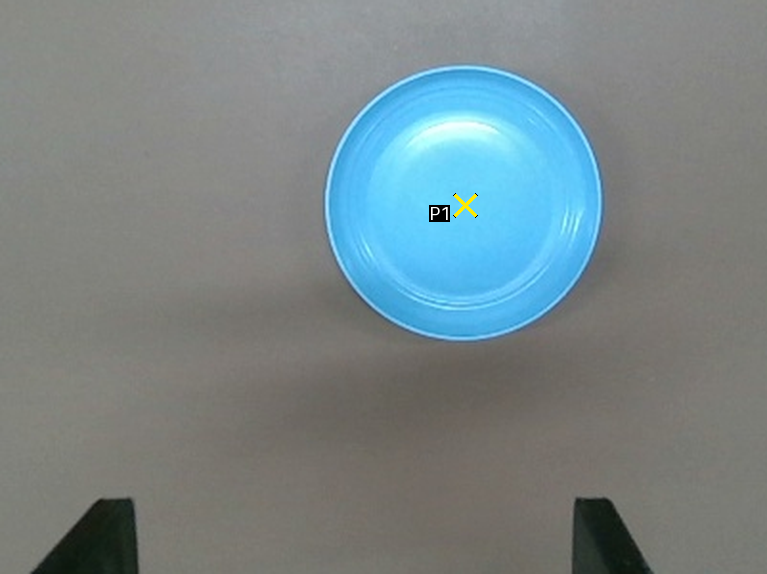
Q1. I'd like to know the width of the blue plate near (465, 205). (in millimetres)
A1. To fit around the blue plate near (465, 205), the fingers should spread 198 millimeters.

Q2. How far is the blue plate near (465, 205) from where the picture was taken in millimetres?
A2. The estimated depth of the blue plate near (465, 205) from the camera is 548 millimeters.

